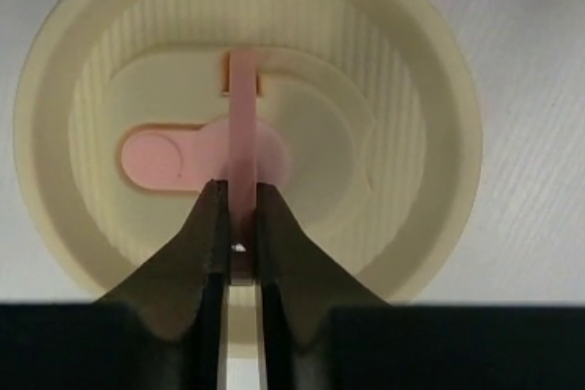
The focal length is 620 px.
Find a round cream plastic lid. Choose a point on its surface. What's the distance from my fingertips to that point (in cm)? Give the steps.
Where the fingertips would meet: pixel (242, 199), depth ~ 14.9 cm
Round cream plastic lid: pixel (367, 88), depth ~ 14.7 cm
Ahead = object depth - fingertip depth = 14.7 - 14.9 = -0.2 cm
Right of the fingertips ~ 3.0 cm
Down from the fingertips ~ -2.6 cm
Distance = sqrt(ahead**2 + right**2 + down**2) = sqrt((-0.2)**2 + 3.0**2 + (-2.6)**2) = 4.0 cm
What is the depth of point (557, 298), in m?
0.227
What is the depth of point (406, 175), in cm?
15.3
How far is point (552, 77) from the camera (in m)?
0.202
